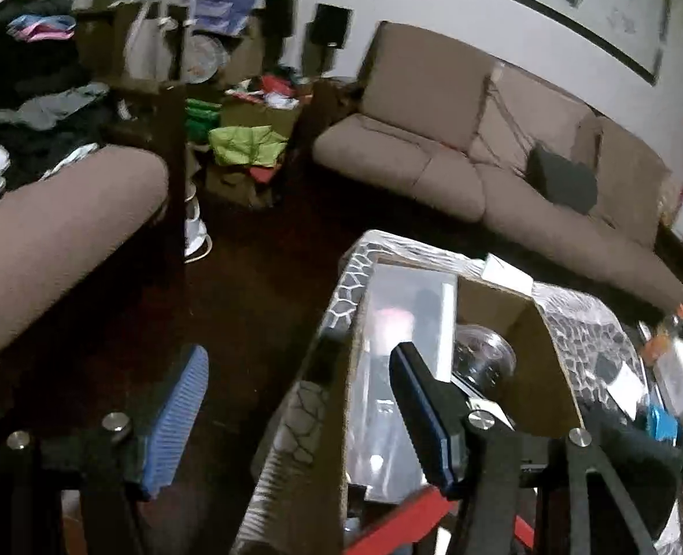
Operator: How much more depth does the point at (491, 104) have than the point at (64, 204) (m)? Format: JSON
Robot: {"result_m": 0.84}
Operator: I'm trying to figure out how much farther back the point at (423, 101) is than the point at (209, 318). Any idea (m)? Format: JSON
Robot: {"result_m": 0.45}
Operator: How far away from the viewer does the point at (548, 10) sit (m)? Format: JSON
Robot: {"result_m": 1.20}
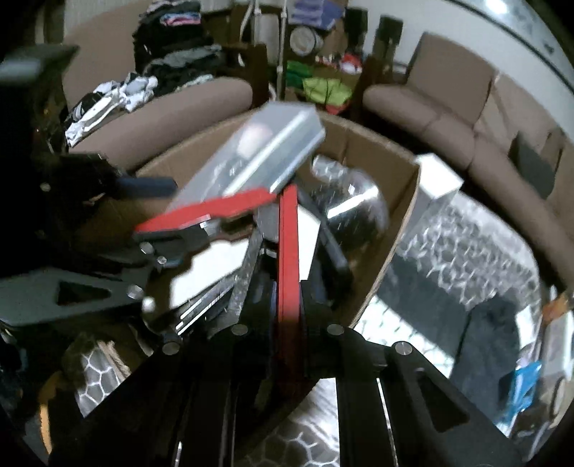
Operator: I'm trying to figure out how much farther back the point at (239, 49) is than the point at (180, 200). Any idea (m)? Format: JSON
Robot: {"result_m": 0.41}
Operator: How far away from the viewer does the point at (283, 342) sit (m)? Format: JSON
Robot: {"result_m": 0.09}
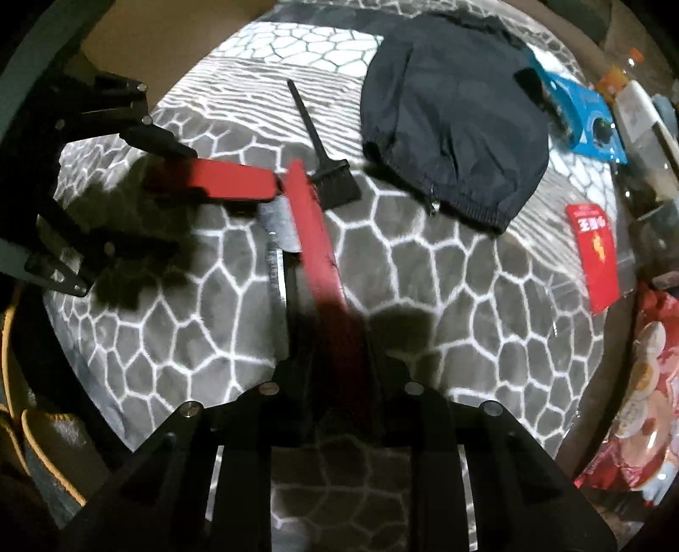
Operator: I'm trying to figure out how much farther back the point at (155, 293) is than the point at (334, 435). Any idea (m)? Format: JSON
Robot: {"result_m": 0.02}
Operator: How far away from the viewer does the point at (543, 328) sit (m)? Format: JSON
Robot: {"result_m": 0.12}
